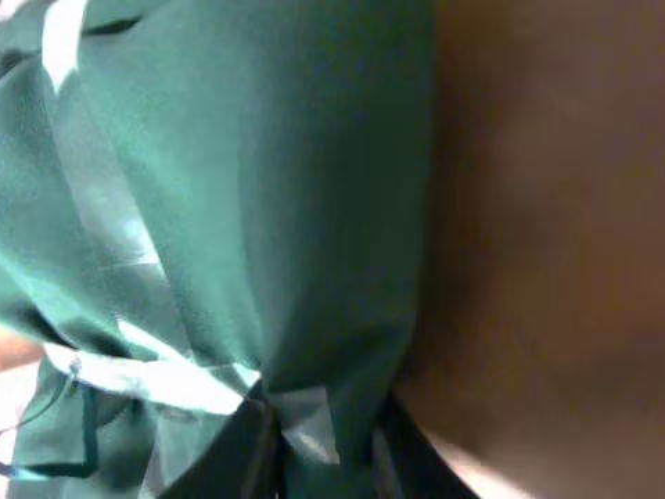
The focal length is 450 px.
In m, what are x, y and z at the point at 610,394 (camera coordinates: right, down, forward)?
(0.044, 0.023, 0.071)

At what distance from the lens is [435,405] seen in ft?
0.301

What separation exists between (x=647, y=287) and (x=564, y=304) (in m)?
0.011

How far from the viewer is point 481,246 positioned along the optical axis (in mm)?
78

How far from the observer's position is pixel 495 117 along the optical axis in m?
0.072

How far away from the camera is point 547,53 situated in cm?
6.5

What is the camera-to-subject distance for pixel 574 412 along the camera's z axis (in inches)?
2.98

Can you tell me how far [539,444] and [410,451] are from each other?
0.103 ft

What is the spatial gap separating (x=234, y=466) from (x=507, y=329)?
1.97 inches

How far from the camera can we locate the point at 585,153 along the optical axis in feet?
0.215

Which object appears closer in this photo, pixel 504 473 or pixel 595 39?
pixel 595 39

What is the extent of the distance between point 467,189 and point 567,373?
35 mm

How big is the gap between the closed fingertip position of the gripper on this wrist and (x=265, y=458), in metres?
0.035

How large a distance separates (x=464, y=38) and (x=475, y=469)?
0.261 feet

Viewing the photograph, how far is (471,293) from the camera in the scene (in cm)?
8.1

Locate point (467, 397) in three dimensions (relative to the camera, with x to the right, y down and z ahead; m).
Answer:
(0.026, 0.028, 0.087)

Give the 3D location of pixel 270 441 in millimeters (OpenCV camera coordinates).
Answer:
(-9, 29, 67)

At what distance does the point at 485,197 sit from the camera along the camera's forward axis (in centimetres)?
7.6

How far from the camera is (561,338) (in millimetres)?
74

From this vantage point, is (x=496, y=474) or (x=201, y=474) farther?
(x=496, y=474)

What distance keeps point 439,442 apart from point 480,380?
19 mm

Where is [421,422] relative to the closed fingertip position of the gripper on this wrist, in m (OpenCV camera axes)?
(0.021, 0.002, 0.000)

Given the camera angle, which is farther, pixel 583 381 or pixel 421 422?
pixel 421 422
